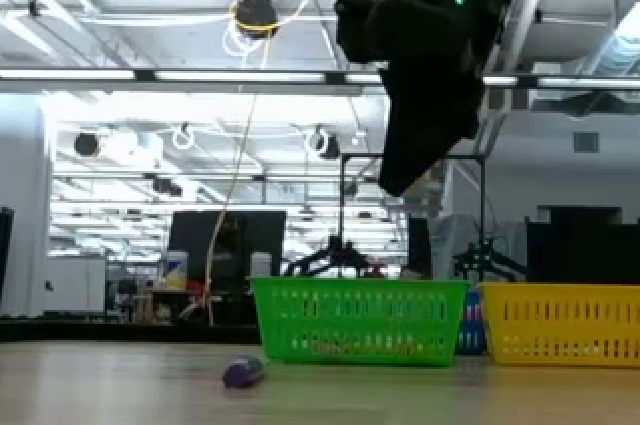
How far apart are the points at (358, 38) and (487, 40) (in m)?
0.091
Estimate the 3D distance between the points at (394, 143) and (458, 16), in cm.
10.0
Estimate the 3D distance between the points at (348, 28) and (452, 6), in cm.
7.3
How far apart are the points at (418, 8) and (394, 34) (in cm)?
2.0
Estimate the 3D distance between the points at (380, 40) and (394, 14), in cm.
2.5
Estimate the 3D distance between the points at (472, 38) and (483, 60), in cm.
8.5
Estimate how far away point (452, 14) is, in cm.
37.3
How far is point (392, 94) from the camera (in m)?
0.434
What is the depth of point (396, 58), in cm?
49.1
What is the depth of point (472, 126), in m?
0.515
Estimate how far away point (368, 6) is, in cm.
43.1
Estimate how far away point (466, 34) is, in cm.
37.0
